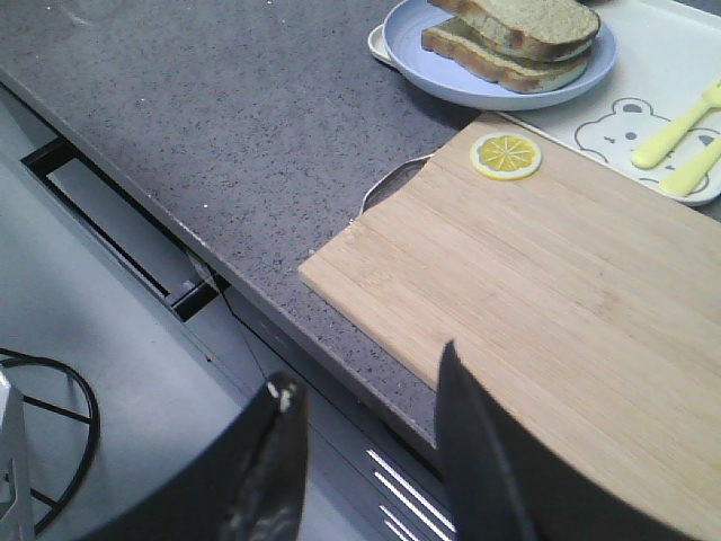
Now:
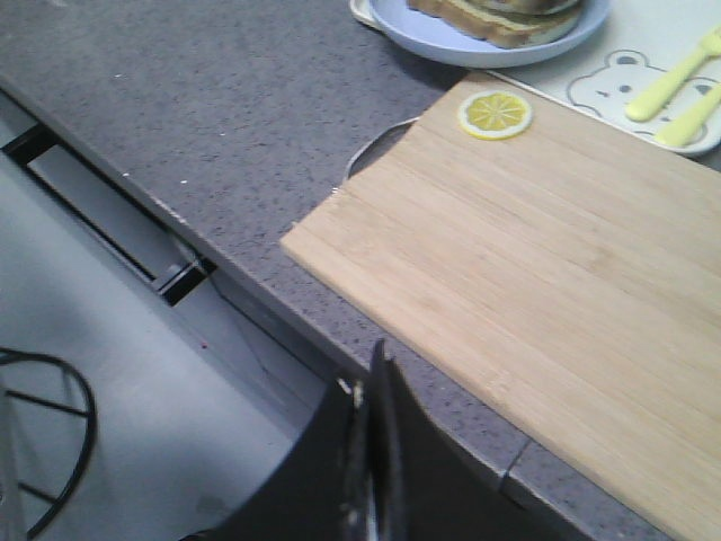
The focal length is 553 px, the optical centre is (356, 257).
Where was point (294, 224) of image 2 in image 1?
[311, 253]
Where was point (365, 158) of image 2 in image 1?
[380, 191]
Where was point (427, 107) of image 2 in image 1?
[440, 145]
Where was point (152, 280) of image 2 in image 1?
[165, 295]
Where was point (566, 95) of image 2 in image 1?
[574, 139]
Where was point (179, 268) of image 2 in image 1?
[193, 285]
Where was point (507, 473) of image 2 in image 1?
hidden
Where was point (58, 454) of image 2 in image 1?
[58, 460]
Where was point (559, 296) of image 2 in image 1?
[564, 337]
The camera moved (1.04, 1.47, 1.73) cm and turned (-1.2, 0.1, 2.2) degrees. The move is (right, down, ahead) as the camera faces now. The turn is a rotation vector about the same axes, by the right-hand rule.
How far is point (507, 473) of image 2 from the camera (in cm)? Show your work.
In image 1: hidden, so can't triangulate
Depth ~ 31.2 cm
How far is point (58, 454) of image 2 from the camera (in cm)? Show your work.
In image 1: (58, 460)
Lens distortion: small
Without the rotation = (58, 460) rotated by (1.2, -0.1, -2.2) degrees = (67, 458)
Disparity in x = 67 - 58 = 9 px, too small to triangulate
Depth ~ 119.2 cm
